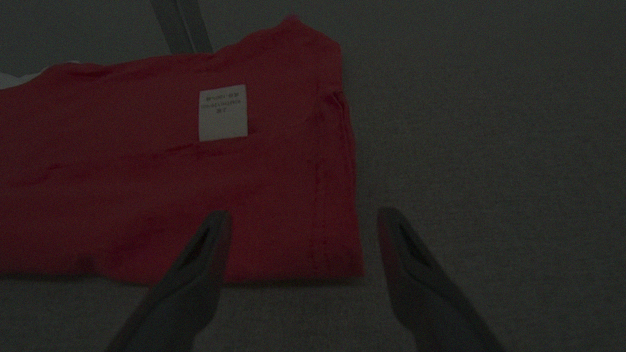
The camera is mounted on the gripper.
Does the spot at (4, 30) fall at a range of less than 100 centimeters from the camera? yes
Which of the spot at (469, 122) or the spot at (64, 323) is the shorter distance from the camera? the spot at (64, 323)
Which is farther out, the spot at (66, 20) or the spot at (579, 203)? the spot at (66, 20)
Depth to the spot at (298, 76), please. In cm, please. 25.8 centimeters
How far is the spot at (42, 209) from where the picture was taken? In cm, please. 16.5 centimeters
